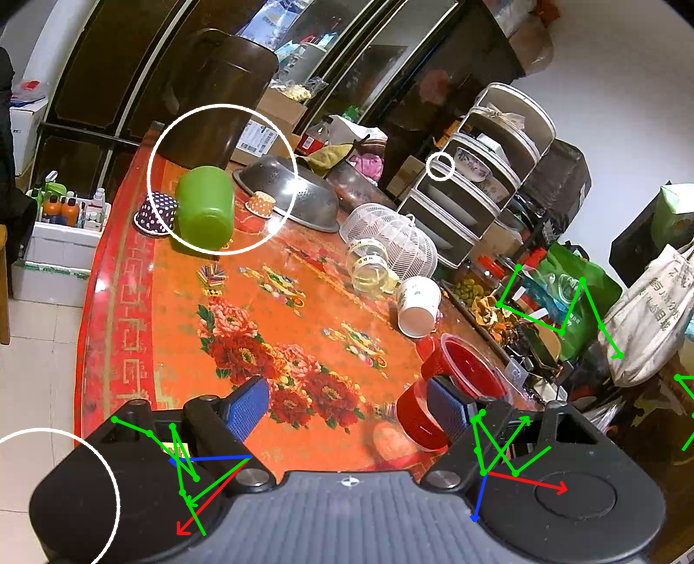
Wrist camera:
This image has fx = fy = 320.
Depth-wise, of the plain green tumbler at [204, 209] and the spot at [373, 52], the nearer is the plain green tumbler at [204, 209].
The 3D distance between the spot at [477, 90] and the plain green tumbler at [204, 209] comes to sixty-nine inches.
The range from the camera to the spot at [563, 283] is forty inches.
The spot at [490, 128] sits twenty-six inches from the camera.
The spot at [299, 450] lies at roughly eight inches from the camera.
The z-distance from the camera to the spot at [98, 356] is six inches.
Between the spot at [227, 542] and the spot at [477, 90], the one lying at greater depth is the spot at [477, 90].
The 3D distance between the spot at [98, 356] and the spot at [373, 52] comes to fifty-six inches.
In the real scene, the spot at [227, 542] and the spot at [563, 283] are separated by fifty-one inches, point to point.
